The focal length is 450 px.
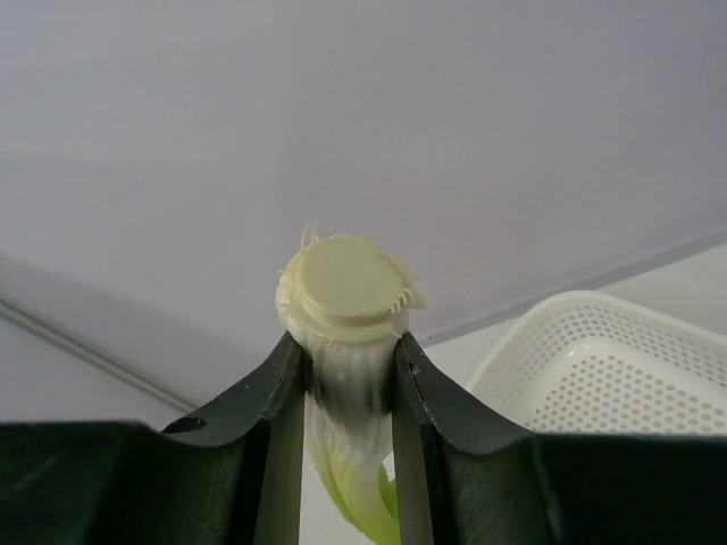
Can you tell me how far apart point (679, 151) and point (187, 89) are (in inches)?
21.84

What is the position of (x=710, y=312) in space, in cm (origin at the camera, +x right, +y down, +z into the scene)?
(39.6, 4.2, 50.1)

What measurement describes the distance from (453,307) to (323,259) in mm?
598

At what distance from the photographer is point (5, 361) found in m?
0.81

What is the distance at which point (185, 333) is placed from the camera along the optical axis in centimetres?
82.5

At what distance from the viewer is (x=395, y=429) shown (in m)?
0.12

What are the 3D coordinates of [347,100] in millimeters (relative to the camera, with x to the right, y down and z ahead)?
(-18, -193, 486)

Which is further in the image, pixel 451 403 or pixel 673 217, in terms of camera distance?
pixel 673 217

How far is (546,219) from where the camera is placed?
1.881 feet

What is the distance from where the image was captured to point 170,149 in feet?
1.80

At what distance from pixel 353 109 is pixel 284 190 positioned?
5.70 inches

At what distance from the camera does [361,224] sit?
60.6 cm

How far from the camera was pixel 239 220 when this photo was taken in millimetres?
620

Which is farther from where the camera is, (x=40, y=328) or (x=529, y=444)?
(x=40, y=328)

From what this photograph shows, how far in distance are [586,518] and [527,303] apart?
68.5 cm

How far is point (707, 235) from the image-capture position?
56.3cm

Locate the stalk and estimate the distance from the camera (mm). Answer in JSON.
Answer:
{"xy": [347, 290], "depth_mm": 125}

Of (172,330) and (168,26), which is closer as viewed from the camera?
(168,26)
